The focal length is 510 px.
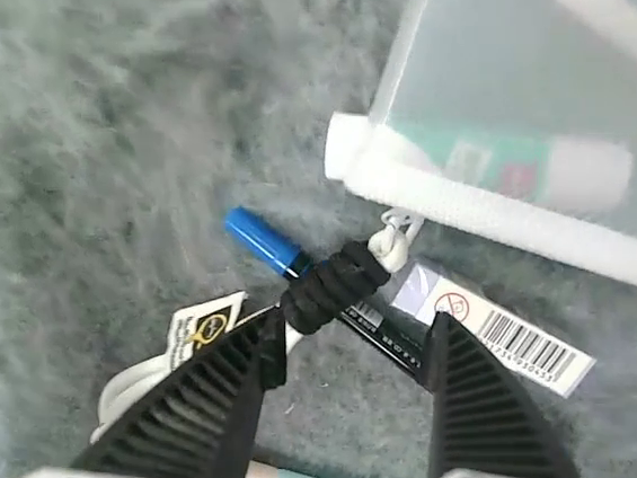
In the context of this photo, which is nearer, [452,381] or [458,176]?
[452,381]

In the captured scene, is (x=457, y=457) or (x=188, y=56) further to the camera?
(x=188, y=56)

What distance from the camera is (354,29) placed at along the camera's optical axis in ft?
0.496

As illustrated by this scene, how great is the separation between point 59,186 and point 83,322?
0.177 feet

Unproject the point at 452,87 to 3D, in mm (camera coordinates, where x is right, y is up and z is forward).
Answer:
(39, 44, 150)

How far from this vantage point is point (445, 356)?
0.110m

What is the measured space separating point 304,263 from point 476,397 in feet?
0.276

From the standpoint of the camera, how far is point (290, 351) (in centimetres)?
18.6

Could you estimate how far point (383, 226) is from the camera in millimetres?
165

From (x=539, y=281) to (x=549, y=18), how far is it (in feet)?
0.253

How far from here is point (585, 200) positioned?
0.152 metres

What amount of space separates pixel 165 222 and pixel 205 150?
0.101 feet

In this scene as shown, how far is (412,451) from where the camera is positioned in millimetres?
189

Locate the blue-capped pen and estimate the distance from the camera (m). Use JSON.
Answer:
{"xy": [262, 244], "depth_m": 0.170}

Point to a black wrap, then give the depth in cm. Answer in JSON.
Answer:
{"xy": [333, 284], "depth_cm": 15.9}

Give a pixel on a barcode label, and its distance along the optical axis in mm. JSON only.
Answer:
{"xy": [496, 335], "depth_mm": 159}

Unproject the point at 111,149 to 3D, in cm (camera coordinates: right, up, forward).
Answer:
(-7.2, 3.1, 17.6)

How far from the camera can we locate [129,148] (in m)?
0.175

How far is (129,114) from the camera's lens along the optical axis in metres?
0.171

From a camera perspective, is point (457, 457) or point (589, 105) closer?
point (457, 457)
